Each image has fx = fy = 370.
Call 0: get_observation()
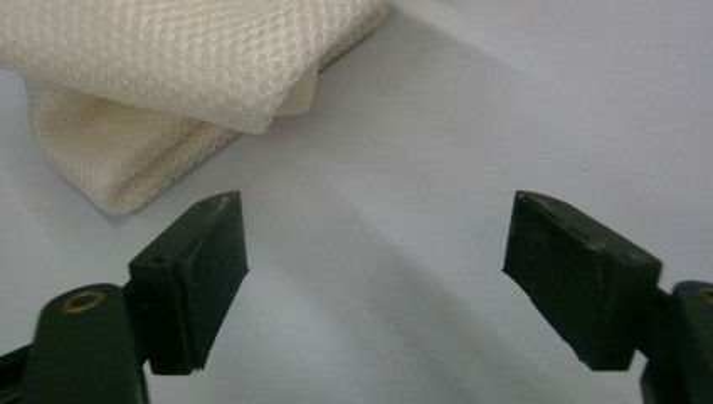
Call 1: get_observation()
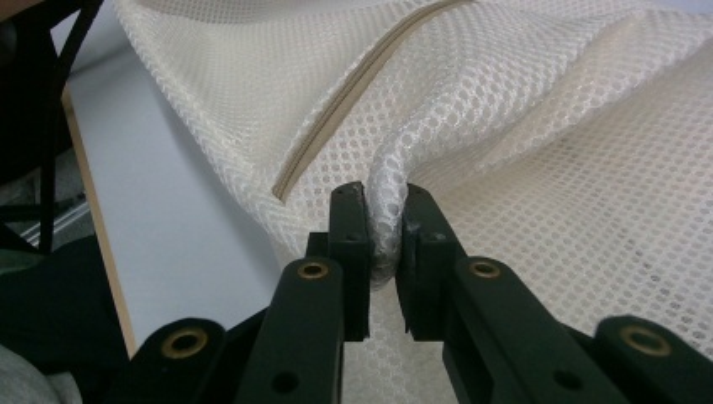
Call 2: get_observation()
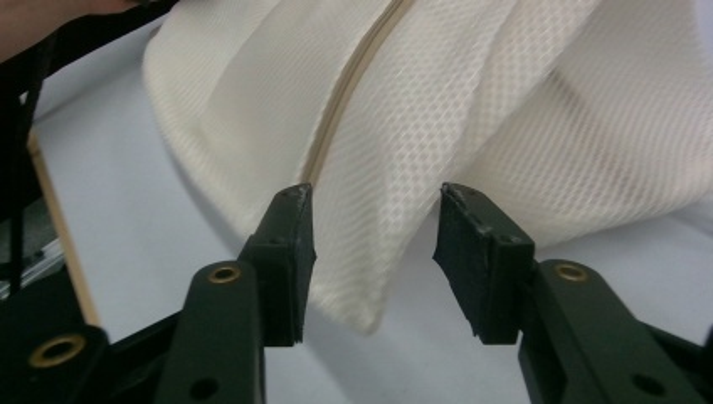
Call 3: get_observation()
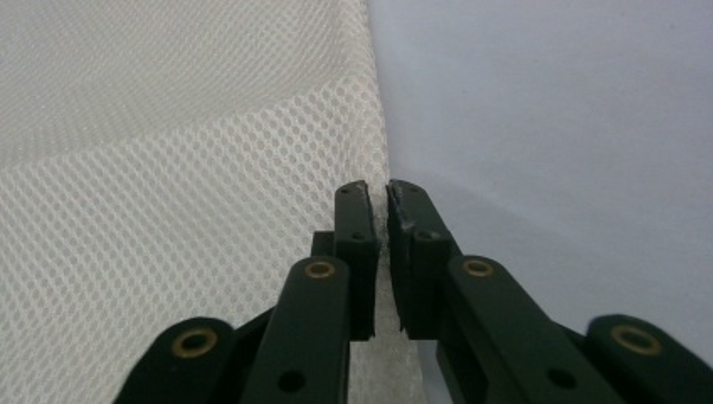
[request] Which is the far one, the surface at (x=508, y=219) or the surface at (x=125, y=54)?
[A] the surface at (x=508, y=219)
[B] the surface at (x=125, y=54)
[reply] B
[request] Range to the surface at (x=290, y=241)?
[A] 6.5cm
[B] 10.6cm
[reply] B
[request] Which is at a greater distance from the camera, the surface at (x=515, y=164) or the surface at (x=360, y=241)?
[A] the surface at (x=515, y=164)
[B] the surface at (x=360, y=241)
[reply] A
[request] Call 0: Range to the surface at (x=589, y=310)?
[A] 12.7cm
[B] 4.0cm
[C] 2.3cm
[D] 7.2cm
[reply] D
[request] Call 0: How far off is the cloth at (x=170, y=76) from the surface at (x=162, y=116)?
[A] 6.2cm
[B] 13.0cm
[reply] A
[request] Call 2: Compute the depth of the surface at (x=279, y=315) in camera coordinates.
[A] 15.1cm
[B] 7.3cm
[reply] B
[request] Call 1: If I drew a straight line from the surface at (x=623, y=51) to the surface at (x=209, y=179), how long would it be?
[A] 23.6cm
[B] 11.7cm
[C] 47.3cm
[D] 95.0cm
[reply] A
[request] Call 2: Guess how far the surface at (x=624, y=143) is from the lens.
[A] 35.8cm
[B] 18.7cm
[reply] B
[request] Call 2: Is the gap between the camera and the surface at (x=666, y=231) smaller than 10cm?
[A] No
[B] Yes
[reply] A
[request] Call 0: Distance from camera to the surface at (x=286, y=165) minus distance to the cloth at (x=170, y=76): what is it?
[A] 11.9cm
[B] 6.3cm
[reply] B
